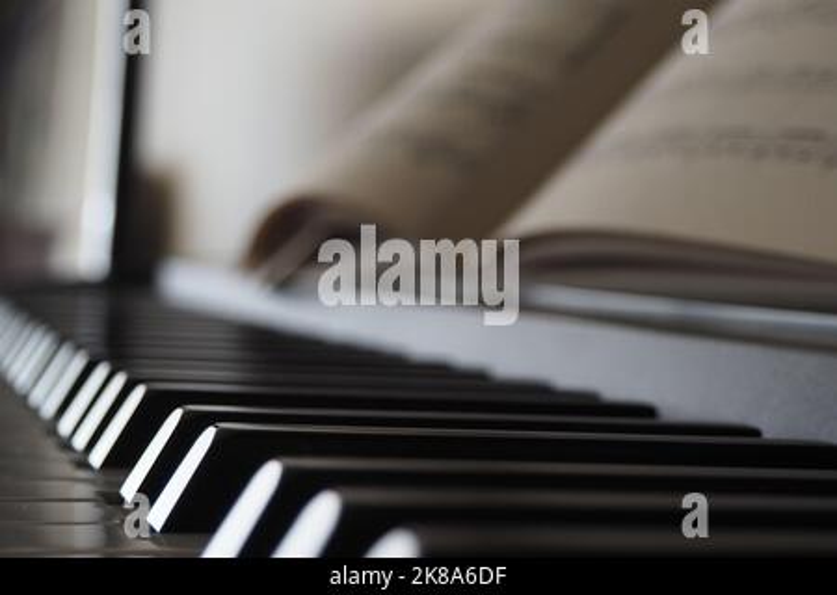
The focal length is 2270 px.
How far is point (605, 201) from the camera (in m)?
0.386
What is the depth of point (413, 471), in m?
0.276
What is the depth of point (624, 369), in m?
0.370
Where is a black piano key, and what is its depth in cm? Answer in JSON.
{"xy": [205, 417], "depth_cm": 32.0}
